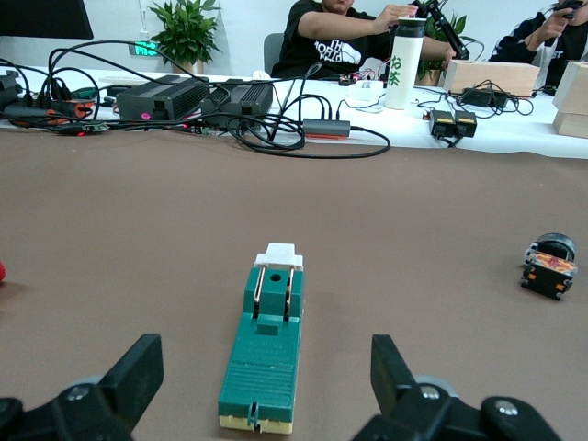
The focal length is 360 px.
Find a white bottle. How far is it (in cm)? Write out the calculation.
Location: (409, 37)
Edge pixels: (390, 60), (417, 65)
Size in pixels = √((417 − 390)² + (65 − 60)²) = 27 px
Actual size ≈ 6.9 cm
Distance from the camera = focal length × actual size / size in pixels = 360 × 6.9 / 27 = 92.0 cm
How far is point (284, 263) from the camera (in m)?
0.281
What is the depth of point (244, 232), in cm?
40.4
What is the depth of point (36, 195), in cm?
45.8
